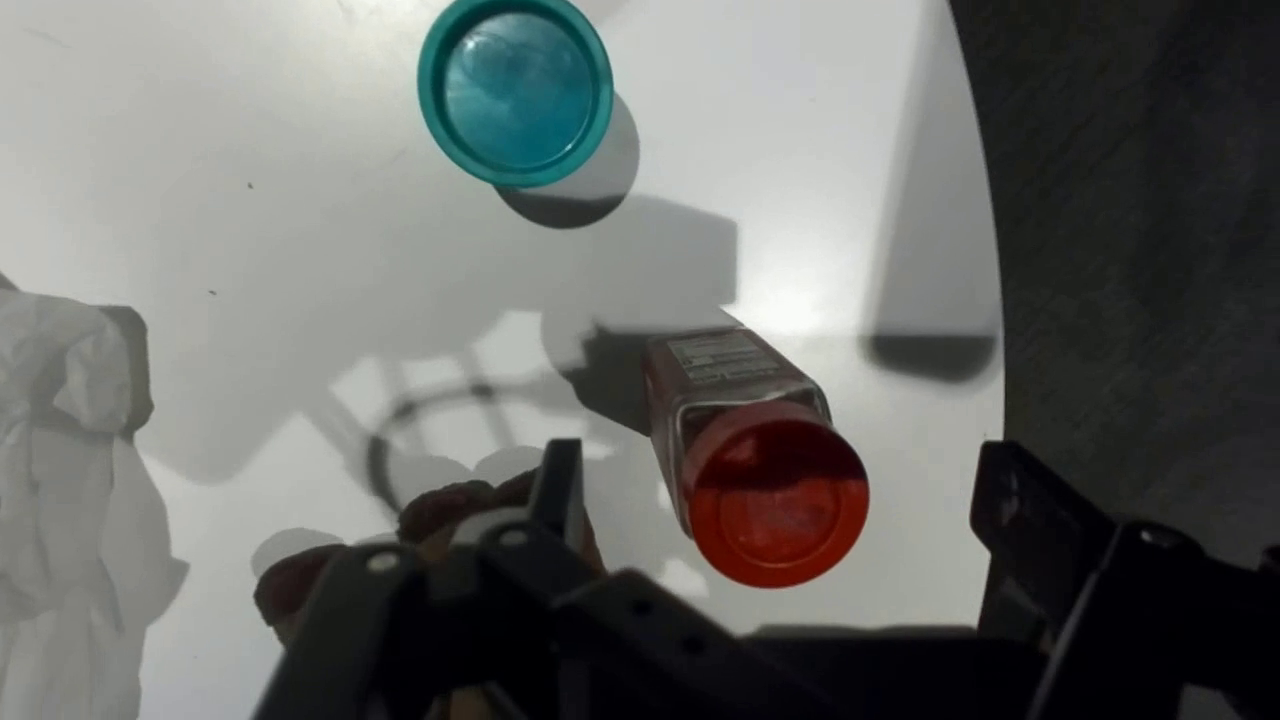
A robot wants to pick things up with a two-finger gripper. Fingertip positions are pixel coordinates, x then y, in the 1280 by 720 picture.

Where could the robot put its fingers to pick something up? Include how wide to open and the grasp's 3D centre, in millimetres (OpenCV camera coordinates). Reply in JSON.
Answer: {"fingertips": [[631, 475], [865, 438]], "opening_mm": 68, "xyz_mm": [30, 26, 207]}

